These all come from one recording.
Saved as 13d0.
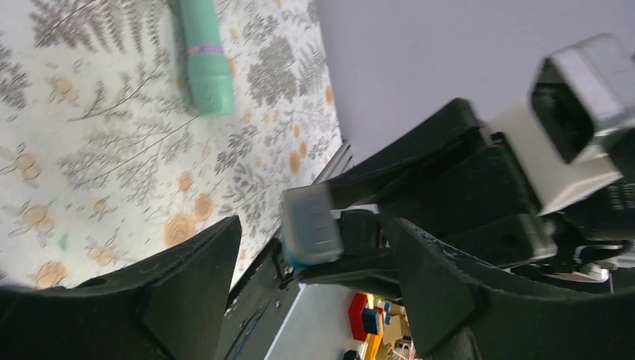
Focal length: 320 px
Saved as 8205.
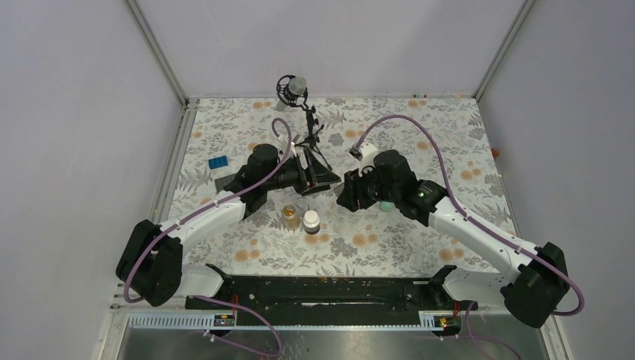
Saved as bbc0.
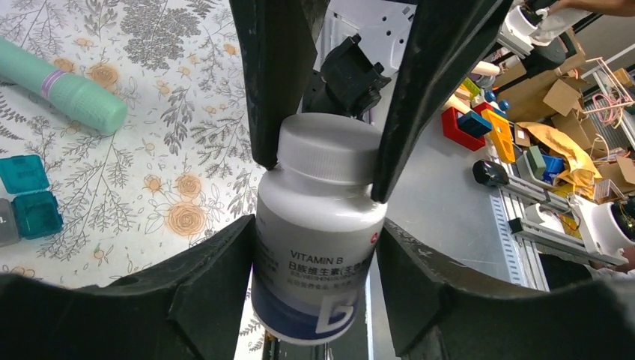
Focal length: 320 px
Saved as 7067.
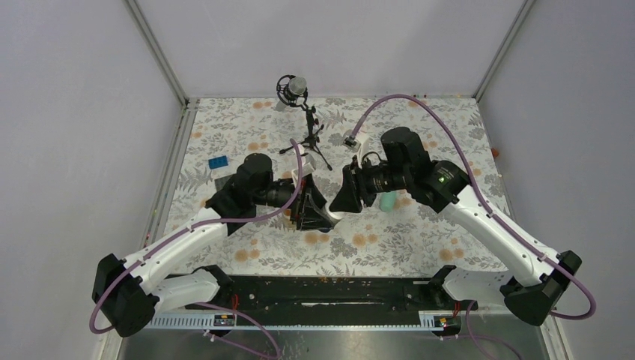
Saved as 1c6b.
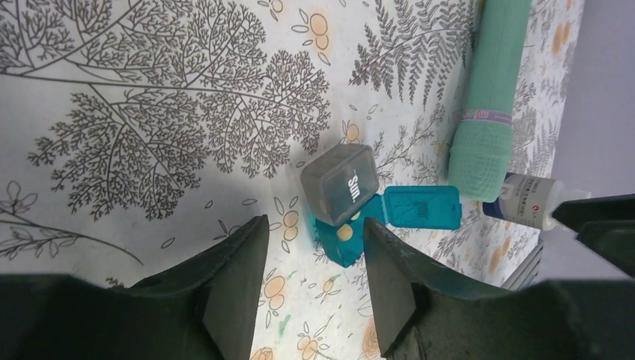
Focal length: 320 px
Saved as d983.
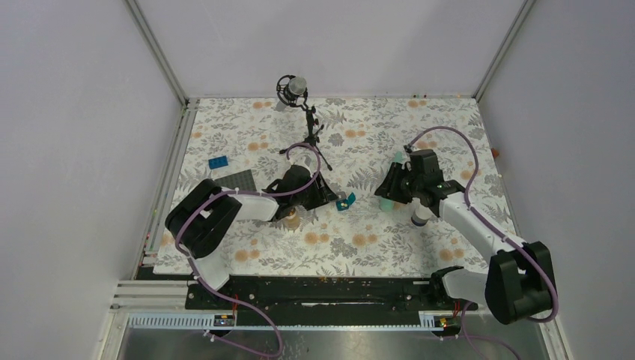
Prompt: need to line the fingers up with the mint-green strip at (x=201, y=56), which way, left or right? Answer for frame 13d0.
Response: left

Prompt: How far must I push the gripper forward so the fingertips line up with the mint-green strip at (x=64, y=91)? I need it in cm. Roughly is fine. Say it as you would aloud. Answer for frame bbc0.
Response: nineteen centimetres

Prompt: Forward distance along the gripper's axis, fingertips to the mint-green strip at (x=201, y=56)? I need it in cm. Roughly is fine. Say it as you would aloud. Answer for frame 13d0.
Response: twenty-two centimetres

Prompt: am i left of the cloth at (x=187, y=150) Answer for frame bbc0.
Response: no

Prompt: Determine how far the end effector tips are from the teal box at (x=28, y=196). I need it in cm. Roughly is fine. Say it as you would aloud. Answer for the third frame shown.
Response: twenty-nine centimetres

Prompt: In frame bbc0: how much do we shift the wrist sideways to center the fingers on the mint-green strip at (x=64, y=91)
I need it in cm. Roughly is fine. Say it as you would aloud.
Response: twenty-five centimetres to the left

